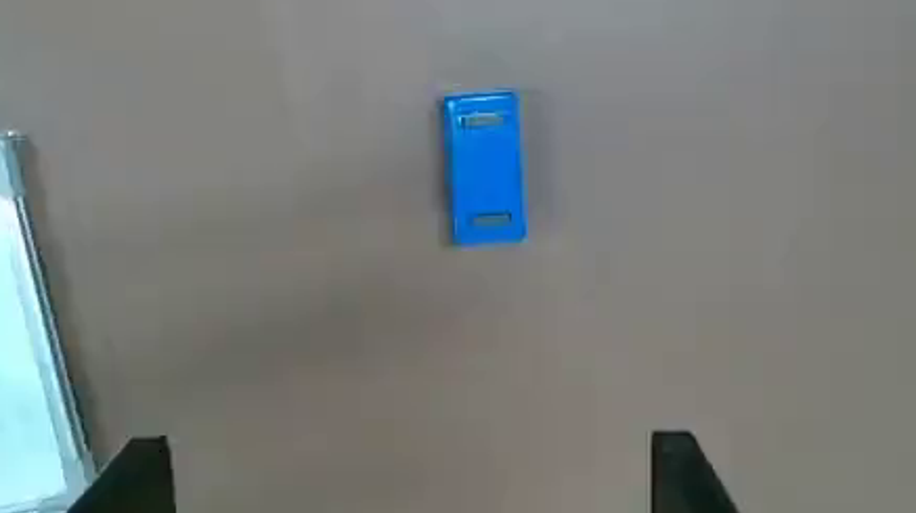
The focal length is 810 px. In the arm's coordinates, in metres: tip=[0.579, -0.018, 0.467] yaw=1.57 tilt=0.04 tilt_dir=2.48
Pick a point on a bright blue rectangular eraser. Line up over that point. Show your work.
Bright blue rectangular eraser: pixel (483, 130)
Going straight down, the gripper lands at: (439, 176)
Error right in the image ≈ 0.031 m
Error up in the image ≈ 0.036 m
Image right, in the arm's axes = (cos(yaw), sin(yaw)) = (cos(1.57), sin(1.57)) = (0.001, 1.000)
Image up, in the arm's axes = (-sin(yaw), cos(yaw)) = (-1.000, 0.001)
Move = error right × image right + error up × image up = 0.031 × (0.001, 1.000) + 0.036 × (-1.000, 0.001) = (-0.036, 0.031) m
Target = tip + move = (0.579, -0.018) + (-0.036, 0.031) = (0.543, 0.013) m
Length of the move = √((-0.036)² + 0.031²) = 0.048 m
Lined up before the move (within 0.02 m)? 0.048 ≥ 0.02, so no
